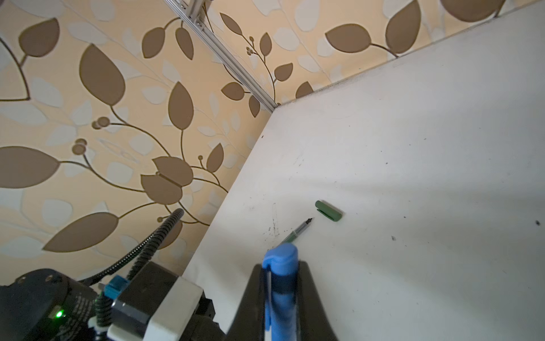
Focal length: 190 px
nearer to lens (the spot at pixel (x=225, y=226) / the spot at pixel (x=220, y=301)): spot at pixel (x=220, y=301)
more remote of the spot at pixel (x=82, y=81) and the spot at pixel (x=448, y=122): spot at pixel (x=82, y=81)
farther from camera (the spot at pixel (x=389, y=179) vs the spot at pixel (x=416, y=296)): spot at pixel (x=389, y=179)
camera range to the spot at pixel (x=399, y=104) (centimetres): 36.3
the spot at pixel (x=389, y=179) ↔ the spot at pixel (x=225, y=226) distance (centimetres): 46.1
